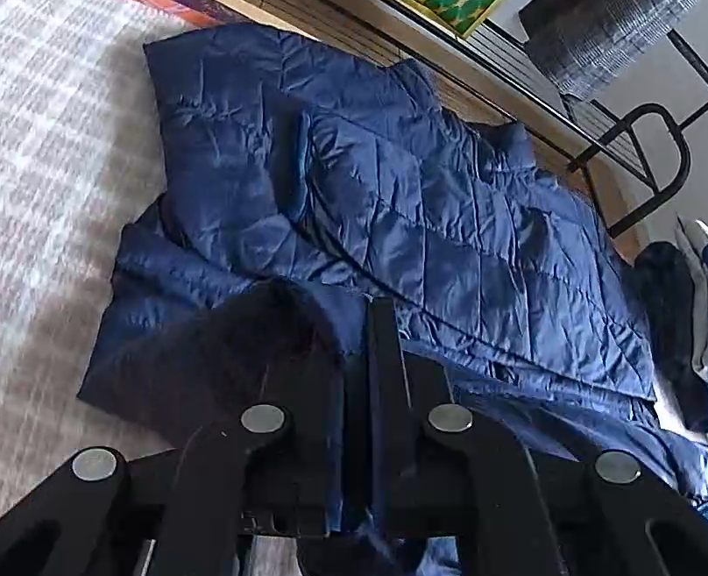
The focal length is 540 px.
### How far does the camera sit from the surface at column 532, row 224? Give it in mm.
544 millimetres

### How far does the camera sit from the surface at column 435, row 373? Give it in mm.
99 millimetres

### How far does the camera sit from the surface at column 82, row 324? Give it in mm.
296 millimetres

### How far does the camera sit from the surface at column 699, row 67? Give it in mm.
1049 millimetres

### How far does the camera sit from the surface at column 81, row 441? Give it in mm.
266 millimetres

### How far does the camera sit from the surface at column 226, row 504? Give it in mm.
66 millimetres

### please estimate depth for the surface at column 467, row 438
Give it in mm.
80 millimetres

